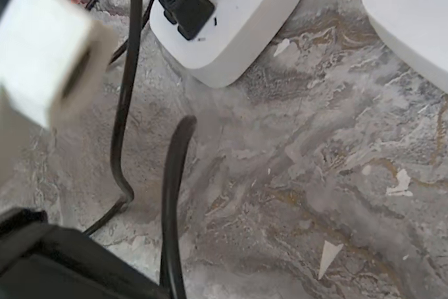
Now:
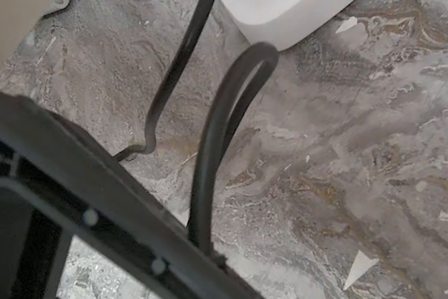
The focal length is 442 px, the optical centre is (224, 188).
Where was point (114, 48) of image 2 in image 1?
[95, 119]
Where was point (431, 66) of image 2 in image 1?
[357, 63]
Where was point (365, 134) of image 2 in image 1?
[313, 136]
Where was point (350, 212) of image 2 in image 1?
[312, 209]
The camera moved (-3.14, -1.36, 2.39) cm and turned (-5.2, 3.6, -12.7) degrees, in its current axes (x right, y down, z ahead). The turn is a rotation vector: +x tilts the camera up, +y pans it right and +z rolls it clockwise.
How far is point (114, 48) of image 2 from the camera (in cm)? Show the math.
Same point in image 1: (95, 119)
Lens distortion: small, but non-square pixels can throw off triangulation
Depth by eye: about 35.5 cm
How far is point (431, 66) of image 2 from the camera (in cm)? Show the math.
Same point in image 1: (357, 63)
Lens distortion: small, but non-square pixels can throw off triangulation
Depth by eye: about 22.7 cm
